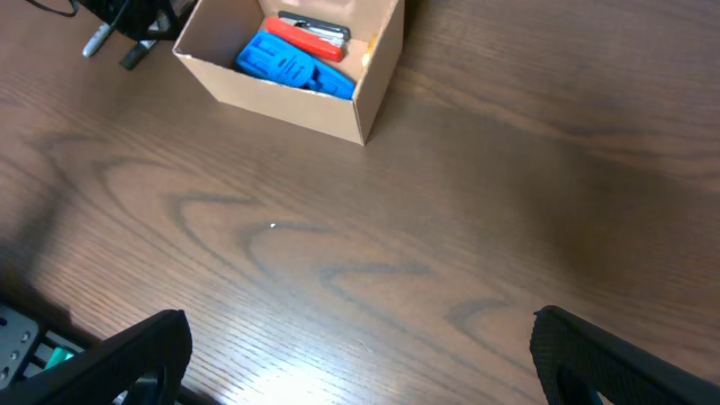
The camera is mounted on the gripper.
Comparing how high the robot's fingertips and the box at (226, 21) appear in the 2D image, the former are lower.
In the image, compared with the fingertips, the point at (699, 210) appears higher.
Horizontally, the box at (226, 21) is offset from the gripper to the left.
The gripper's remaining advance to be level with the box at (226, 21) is 38.0 cm.
